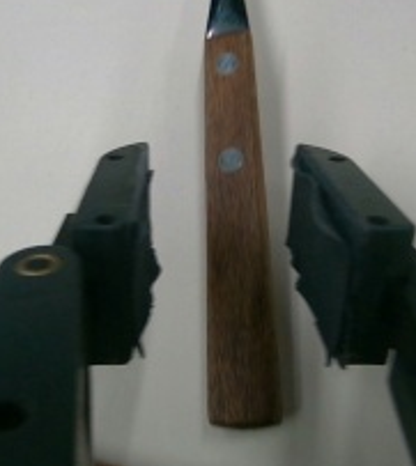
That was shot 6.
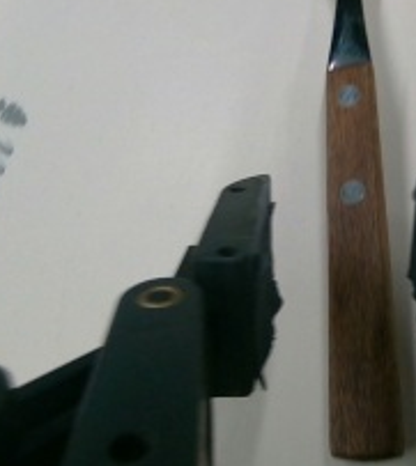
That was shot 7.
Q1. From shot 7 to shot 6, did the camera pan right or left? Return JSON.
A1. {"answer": "right"}

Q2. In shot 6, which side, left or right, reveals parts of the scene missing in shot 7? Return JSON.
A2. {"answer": "right"}

